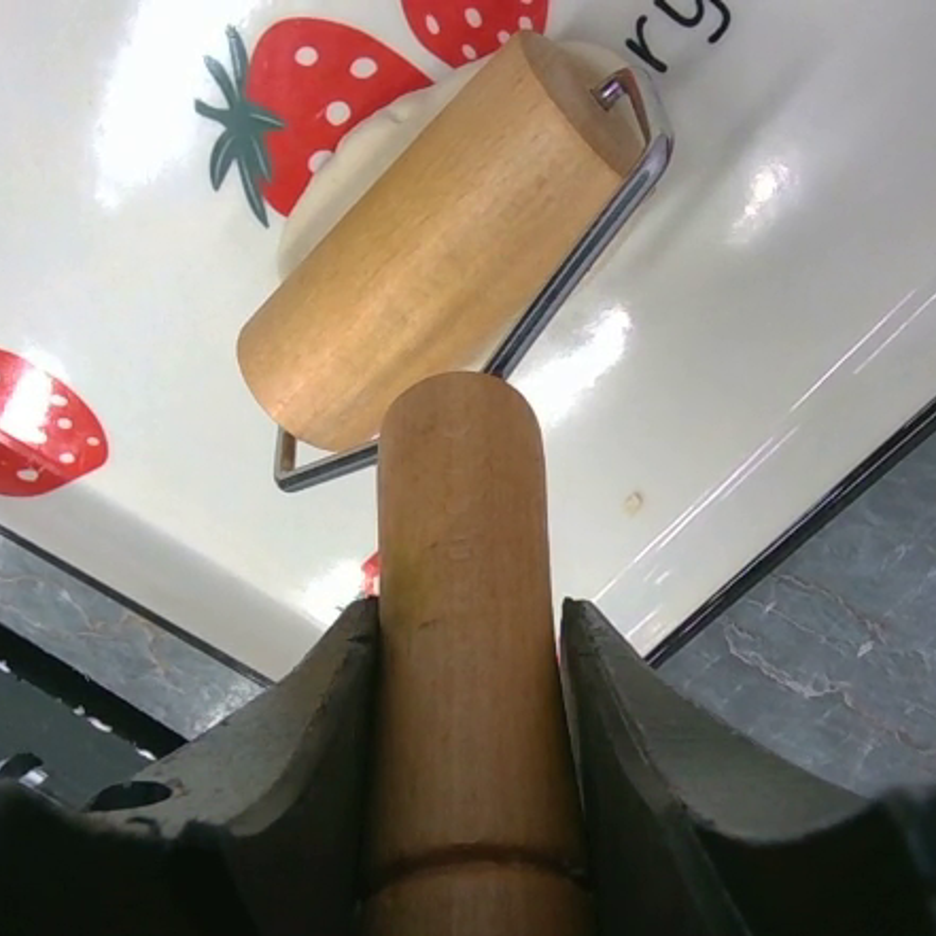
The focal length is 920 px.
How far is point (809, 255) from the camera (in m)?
0.21
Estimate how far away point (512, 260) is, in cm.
18.1
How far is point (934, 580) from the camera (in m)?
0.26
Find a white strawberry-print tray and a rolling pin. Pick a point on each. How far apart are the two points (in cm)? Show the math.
White strawberry-print tray: pixel (39, 160), depth: about 22.6 cm
Rolling pin: pixel (438, 255), depth: about 18.1 cm
Offset in the image plane: about 10.8 cm
Depth offset = 22.6 - 18.1 = 4.5 cm
Straight-line distance = sqrt(offset in the image plane^2 + depth offset^2) = sqrt(10.8^2 + 4.5^2) = 11.7 cm
